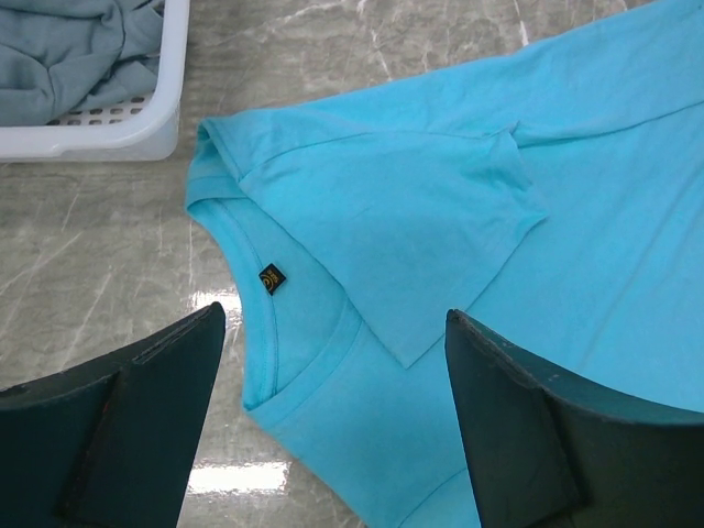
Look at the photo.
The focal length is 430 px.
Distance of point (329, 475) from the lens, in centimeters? 29.5 centimeters
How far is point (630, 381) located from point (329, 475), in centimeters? 23.1 centimeters
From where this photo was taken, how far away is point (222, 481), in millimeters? 293 millimeters
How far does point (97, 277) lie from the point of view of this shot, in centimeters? 31.6 centimeters
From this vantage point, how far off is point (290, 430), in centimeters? 30.1 centimeters
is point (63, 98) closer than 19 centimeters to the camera no
